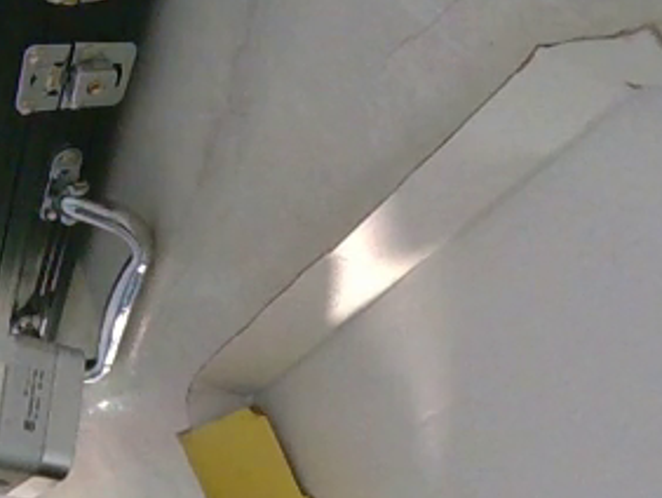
- Looking at this photo, what's the depth of the surface at (447, 250)? Round it.
- 26 cm.
- farther from camera: the surface at (372, 482) than the surface at (557, 287)? Yes or no?
- Yes.
- The surface at (278, 179) vs the surface at (515, 369): is the first one farther from the camera? Yes or no?
- Yes.
- From the viewpoint of this shot, is the surface at (308, 344) under 20 cm away? Yes or no?
- No.
